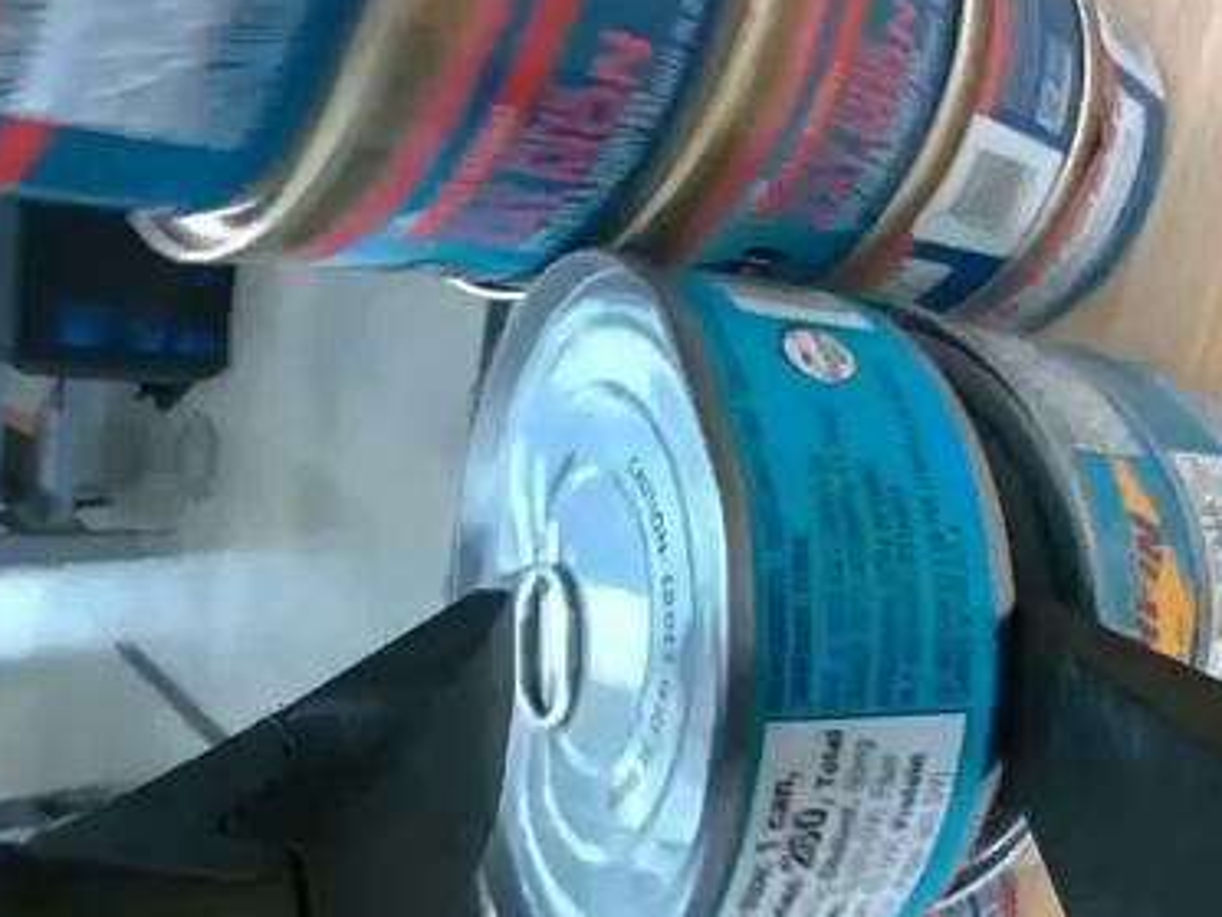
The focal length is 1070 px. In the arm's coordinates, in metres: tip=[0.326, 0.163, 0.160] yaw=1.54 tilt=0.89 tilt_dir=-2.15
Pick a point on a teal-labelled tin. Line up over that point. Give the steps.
Teal-labelled tin: pixel (750, 655)
Where the gripper would land: (758, 652)
Offset right in the image ≈ 0.009 m
Offset up in the image ≈ 0.001 m
Image right, in the arm's axes = (cos(yaw), sin(yaw)) = (cos(1.54), sin(1.54)) = (0.031, 1.000)
Image up, in the arm's axes = (-sin(yaw), cos(yaw)) = (-1.000, 0.031)
Move = offset right × image right + offset up × image up = 0.009 × (0.031, 1.000) + 0.001 × (-1.000, 0.031) = (-0.001, 0.009) m
Target = tip + move = (0.326, 0.163) + (-0.001, 0.009) = (0.325, 0.172) m
Distance to move = √((-0.001)² + 0.009²) = 0.009 m
Lined up already (within 0.02 m)? 0.009 < 0.02, so yes
